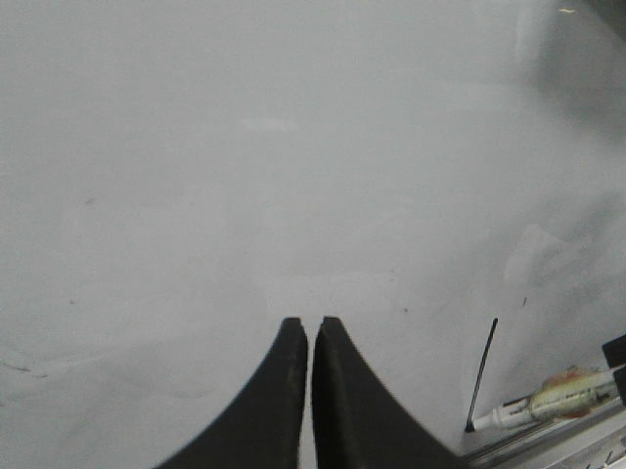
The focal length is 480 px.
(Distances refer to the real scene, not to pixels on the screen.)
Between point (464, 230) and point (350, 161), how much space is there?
7.5 centimetres

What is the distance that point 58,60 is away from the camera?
0.386ft

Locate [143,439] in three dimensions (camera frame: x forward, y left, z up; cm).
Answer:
(17.2, 6.0, -7.9)

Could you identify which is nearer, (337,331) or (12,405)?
(337,331)

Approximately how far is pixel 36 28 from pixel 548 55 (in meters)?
0.184

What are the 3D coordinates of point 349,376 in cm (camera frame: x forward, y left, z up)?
(8.6, -0.6, -2.9)

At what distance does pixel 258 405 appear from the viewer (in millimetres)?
76

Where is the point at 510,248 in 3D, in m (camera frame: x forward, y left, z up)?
(0.239, -0.097, -0.017)

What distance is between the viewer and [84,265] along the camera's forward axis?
139 mm

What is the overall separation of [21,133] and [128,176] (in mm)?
27

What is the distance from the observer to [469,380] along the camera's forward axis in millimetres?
273

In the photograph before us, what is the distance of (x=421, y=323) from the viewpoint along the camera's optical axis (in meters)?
0.227

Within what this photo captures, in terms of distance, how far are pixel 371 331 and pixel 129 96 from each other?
139mm

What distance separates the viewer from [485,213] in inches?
8.63

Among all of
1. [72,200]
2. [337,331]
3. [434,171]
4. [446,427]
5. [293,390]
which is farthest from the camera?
[446,427]

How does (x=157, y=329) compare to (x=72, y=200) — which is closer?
(x=72, y=200)

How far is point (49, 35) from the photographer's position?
4.52 inches

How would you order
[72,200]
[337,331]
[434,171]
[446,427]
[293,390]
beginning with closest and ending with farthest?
[293,390], [337,331], [72,200], [434,171], [446,427]

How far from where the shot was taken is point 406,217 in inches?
7.70

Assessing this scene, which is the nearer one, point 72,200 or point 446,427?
point 72,200

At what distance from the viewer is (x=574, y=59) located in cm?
20.8

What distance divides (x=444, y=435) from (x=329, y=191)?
0.192m

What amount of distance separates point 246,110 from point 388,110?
0.054 m
